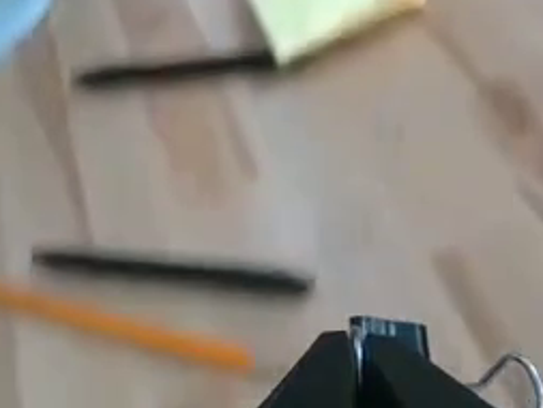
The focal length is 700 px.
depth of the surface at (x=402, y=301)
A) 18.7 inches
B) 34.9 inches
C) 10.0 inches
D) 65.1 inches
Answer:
C
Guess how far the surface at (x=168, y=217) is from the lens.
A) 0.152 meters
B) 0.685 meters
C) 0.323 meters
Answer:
C
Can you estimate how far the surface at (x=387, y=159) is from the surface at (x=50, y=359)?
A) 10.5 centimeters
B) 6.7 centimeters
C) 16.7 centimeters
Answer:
C
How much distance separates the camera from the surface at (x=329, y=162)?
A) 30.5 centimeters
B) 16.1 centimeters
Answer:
A
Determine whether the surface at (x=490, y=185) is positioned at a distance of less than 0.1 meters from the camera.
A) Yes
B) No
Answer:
B
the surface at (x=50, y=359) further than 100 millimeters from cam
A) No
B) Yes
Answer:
B
